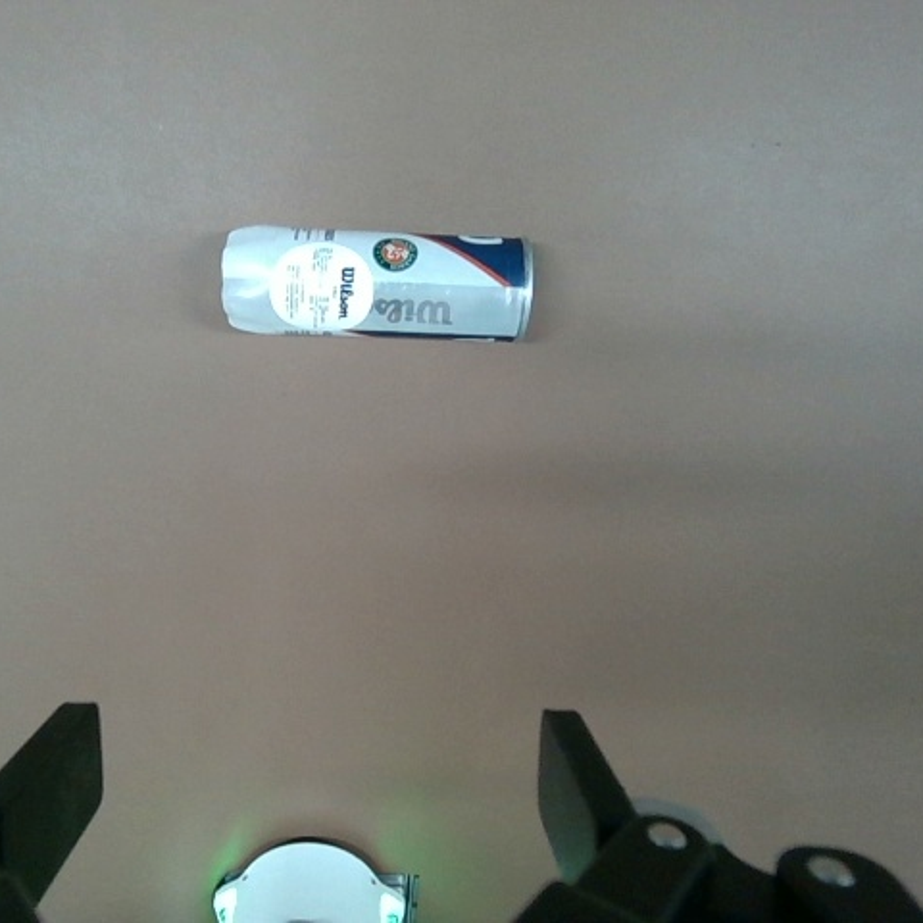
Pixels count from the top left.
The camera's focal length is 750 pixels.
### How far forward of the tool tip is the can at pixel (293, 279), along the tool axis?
35.6 centimetres

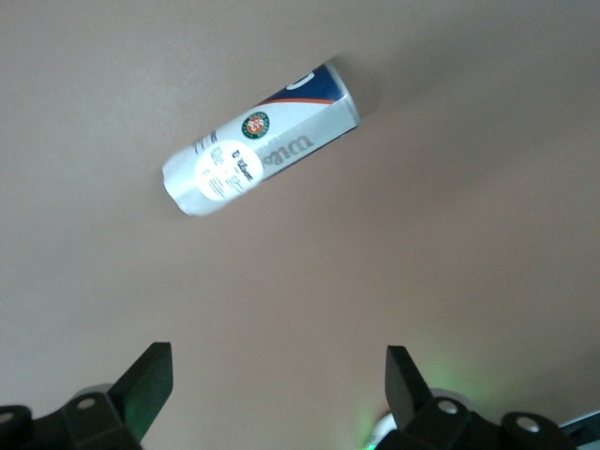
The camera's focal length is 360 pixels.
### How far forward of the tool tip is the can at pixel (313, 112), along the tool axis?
20.4 centimetres

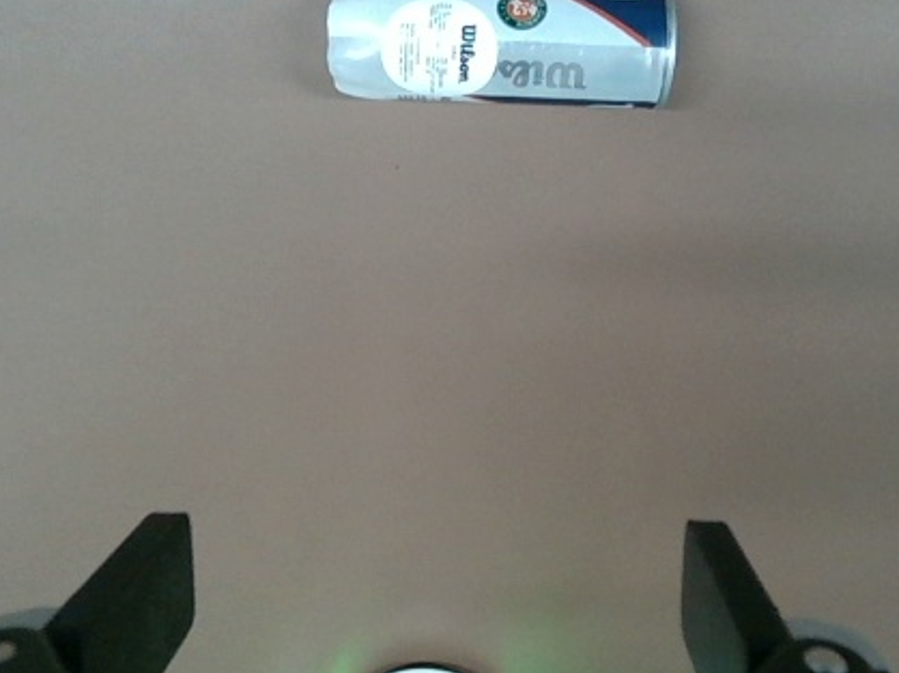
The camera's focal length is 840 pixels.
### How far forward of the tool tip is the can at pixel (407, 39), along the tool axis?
35.5 centimetres

